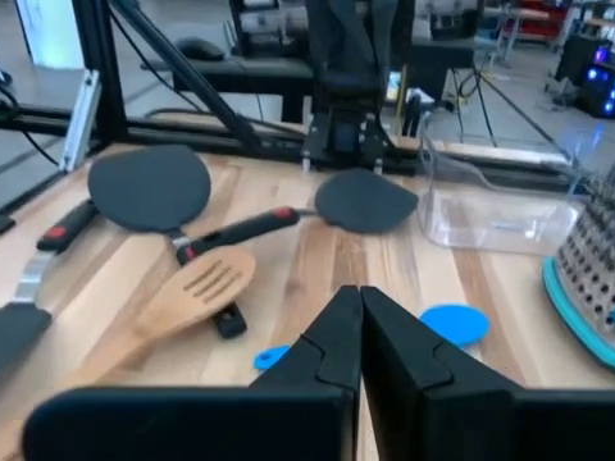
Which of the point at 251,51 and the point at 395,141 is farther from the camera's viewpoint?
the point at 395,141

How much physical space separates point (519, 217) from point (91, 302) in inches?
19.63

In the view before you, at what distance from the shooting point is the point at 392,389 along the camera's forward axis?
71 mm

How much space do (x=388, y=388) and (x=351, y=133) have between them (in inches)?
22.39

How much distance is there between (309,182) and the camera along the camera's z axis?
1.936ft

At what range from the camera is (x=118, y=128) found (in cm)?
65.1

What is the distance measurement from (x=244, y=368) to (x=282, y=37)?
9.84 inches

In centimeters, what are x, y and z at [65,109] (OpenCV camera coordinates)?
(-40.7, -20.4, 71.4)

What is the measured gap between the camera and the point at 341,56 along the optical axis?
28.8 cm

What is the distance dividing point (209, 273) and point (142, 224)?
5.20 inches

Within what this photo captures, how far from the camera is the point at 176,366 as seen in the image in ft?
1.029

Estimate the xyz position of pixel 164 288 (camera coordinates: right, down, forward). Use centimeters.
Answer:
(-11.9, 4.9, 35.1)

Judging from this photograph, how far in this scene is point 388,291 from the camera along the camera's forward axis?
0.402 metres

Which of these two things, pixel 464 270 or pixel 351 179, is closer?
pixel 464 270

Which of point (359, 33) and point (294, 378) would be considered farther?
point (359, 33)

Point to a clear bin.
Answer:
(493, 210)

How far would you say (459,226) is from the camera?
50.0cm

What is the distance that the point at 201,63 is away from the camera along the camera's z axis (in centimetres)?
84.8
